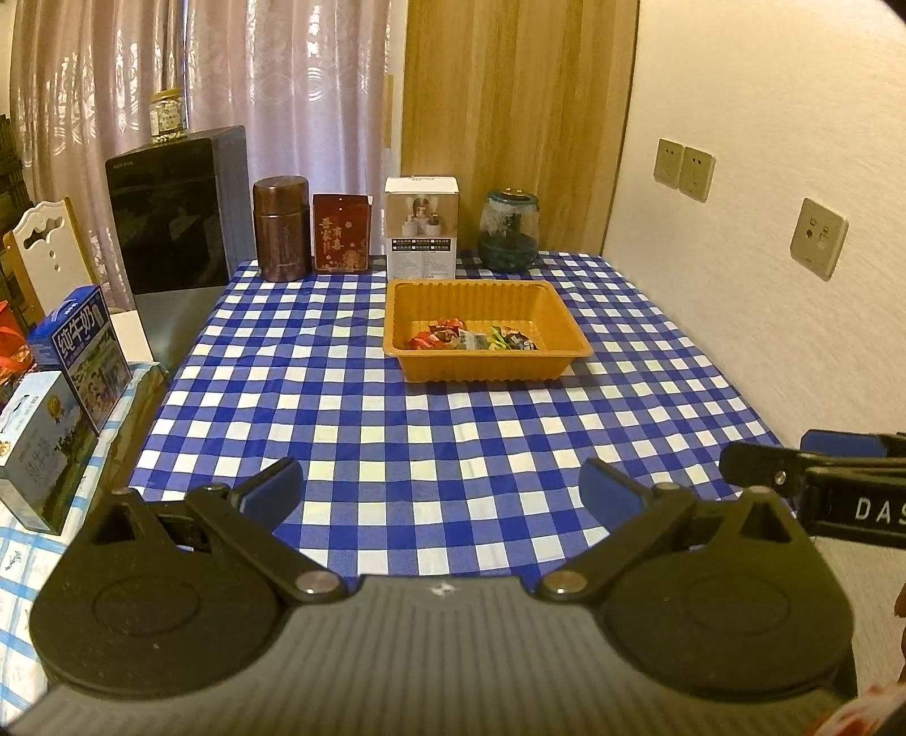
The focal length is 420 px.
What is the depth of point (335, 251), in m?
0.801
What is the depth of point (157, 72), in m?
1.102
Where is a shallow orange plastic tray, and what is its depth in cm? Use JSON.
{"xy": [530, 307], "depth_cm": 71.1}
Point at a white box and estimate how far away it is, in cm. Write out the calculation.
Position in the image: (423, 205)
Edge pixels: (384, 228), (456, 228)
Apparent size = 456 − 384 = 72 px
Actual size ≈ 13.4 cm
Depth = focal length × actual size ÷ apparent size = 420 × 13.4 ÷ 72 = 78.2 cm
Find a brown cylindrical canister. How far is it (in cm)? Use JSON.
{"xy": [281, 197], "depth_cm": 71.0}
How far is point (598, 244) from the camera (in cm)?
99.9
